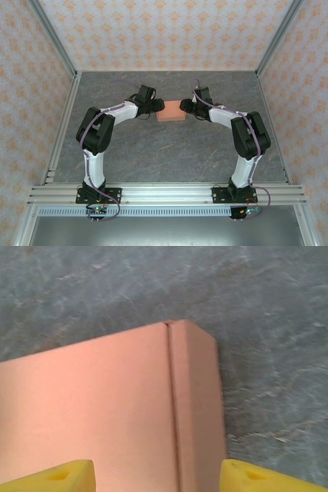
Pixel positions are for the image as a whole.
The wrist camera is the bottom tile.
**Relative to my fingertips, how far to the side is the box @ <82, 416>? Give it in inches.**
left: 1.3

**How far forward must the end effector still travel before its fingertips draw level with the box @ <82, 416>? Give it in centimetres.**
4.3

